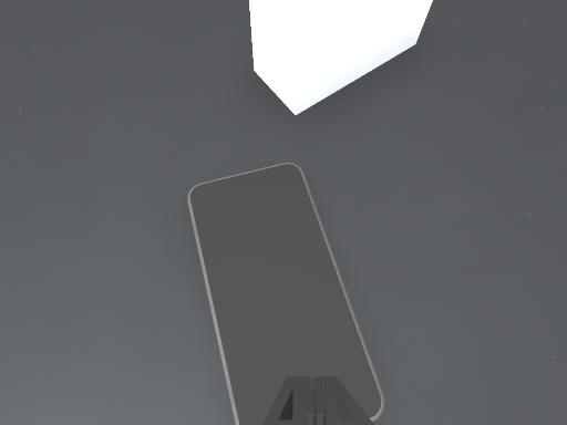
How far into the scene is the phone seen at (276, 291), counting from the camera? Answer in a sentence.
In camera coordinates, the phone seen at (276, 291) has a depth of 22.4 cm.

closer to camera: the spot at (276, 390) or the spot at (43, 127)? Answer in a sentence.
The spot at (276, 390) and the spot at (43, 127) differ in depth, and the closer of them is the spot at (276, 390).

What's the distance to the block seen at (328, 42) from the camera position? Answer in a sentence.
The camera's distance to the block seen at (328, 42) comes out to 24.2 cm.

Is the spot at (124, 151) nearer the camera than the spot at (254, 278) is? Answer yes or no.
no

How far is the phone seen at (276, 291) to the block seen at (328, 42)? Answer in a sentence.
The distance of the phone seen at (276, 291) from the block seen at (328, 42) is about 15.0 cm.

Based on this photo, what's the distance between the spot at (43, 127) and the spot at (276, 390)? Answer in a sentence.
Between the spot at (43, 127) and the spot at (276, 390), the distance is 23.2 cm.

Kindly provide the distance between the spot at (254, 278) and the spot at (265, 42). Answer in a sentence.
The segment joining the spot at (254, 278) and the spot at (265, 42) has a length of 15.1 cm.

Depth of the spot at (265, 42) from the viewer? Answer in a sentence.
The distance between the lens and the spot at (265, 42) is 26.1 cm.

